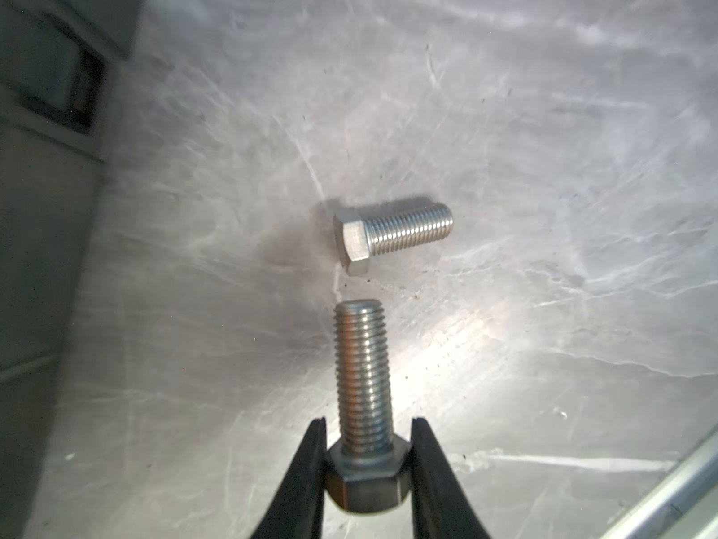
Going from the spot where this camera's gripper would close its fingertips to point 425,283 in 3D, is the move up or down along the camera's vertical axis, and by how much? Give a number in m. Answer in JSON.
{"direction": "up", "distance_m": 0.043}

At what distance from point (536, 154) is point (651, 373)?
0.416 ft

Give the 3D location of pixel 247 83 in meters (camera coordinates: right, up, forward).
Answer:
(-0.048, 0.075, 0.131)

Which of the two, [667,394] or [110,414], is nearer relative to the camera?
[110,414]

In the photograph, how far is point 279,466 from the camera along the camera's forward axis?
0.474ft

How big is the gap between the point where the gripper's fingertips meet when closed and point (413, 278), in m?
0.070

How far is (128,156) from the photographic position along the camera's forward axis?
5.11 inches

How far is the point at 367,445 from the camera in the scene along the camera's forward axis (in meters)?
0.079

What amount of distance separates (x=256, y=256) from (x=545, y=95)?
0.508 ft

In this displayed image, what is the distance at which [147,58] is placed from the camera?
12.8 cm

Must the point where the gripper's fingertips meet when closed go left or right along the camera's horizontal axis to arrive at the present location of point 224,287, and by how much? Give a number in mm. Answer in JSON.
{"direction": "left", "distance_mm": 62}

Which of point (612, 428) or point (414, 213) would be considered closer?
point (414, 213)

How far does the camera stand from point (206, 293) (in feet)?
0.447

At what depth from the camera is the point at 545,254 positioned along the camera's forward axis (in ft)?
0.484

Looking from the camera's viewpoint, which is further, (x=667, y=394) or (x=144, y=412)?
(x=667, y=394)

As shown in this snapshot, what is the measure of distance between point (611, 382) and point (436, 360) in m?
0.097

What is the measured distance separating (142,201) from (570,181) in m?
0.199

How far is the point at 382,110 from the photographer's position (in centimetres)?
13.7

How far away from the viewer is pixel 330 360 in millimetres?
143

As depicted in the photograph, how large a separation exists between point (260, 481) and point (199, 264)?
0.321ft

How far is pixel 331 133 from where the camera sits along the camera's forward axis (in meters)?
0.135

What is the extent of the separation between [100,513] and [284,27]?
0.216 metres

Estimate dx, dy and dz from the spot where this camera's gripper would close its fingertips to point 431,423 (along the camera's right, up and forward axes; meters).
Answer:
(0.033, -0.021, 0.054)

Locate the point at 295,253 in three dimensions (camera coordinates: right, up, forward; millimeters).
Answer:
(-29, 7, 138)

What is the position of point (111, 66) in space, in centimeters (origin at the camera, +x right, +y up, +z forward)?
(-9.4, 7.2, 11.7)
